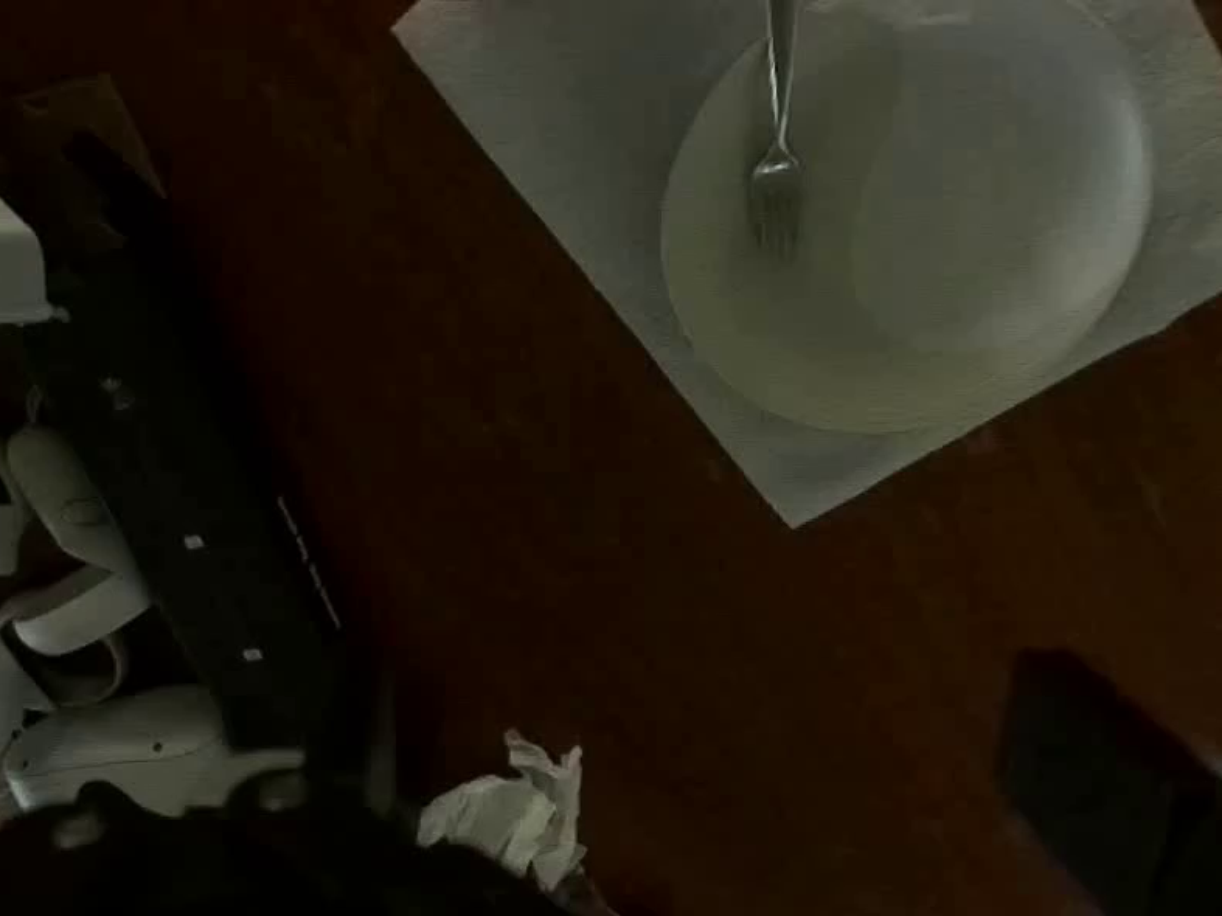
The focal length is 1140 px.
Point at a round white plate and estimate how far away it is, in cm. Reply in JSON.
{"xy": [971, 129], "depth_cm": 52.3}
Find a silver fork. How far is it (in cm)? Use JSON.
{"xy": [777, 173], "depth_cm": 54.0}
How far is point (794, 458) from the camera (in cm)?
64.2
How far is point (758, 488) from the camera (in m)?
0.66
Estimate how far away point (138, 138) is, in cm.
57.9
